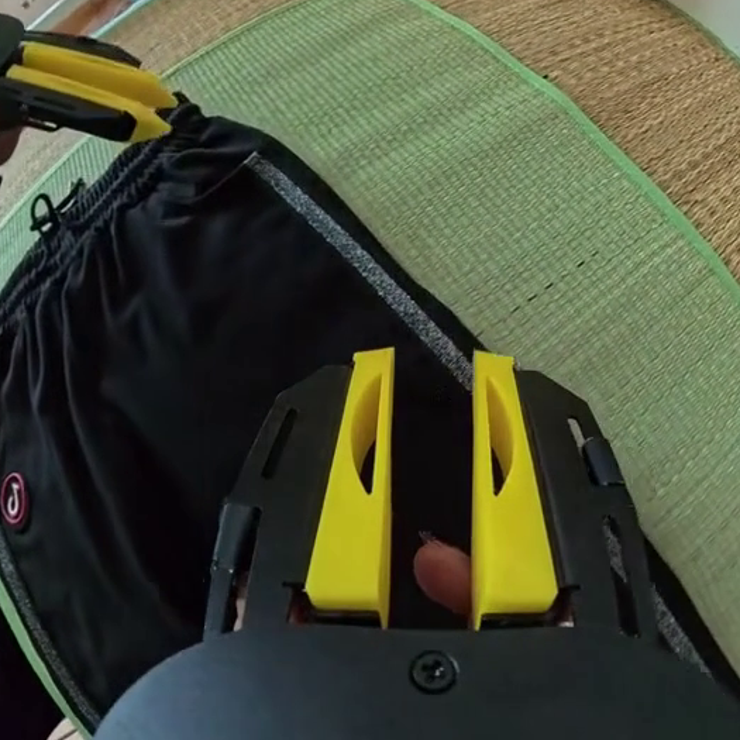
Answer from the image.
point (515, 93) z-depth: 251 mm
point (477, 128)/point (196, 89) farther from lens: point (196, 89)
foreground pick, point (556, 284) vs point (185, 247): point (556, 284)
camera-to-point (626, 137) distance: 230 mm
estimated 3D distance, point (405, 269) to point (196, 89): 291 mm
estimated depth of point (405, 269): 241 mm
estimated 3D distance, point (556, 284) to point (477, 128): 132 mm
